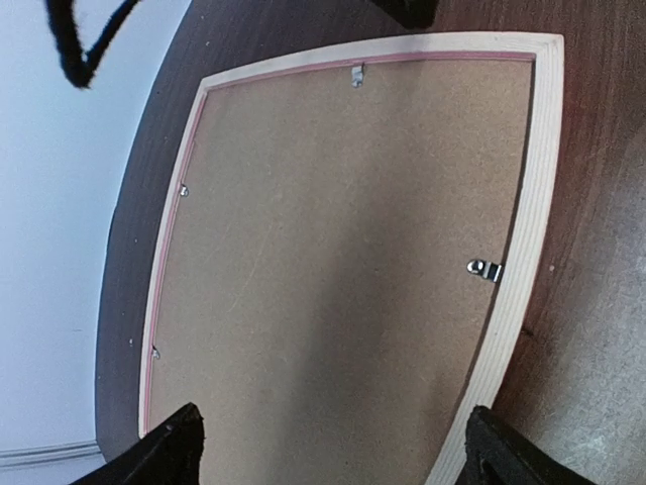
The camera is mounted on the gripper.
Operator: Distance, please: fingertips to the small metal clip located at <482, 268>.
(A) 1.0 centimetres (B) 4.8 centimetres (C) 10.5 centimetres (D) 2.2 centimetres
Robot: C
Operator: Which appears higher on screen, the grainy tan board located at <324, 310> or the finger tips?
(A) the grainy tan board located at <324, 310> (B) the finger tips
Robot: A
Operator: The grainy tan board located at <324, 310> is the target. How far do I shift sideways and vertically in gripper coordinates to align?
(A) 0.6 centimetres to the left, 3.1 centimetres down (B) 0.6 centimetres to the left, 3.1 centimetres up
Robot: A
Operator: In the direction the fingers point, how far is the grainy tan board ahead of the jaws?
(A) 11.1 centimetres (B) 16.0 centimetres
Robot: A
